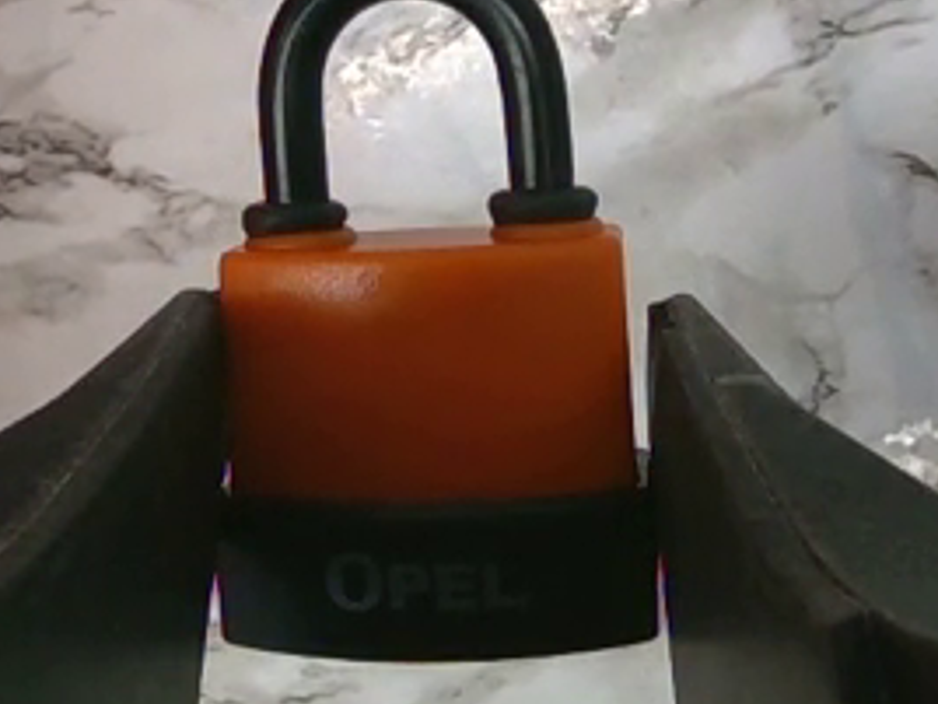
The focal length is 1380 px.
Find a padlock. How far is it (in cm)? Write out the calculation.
Pixel: (435, 467)
Edges: (222, 297), (624, 297)
Size in pixels = 624 - 222 = 402 px
Real size ≈ 4.0 cm
Depth = focal length * real size / size in pixels = 1380 * 4.0 / 402 = 13.7 cm
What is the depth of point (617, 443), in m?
0.136
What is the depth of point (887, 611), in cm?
6.6
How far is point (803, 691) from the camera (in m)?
0.070
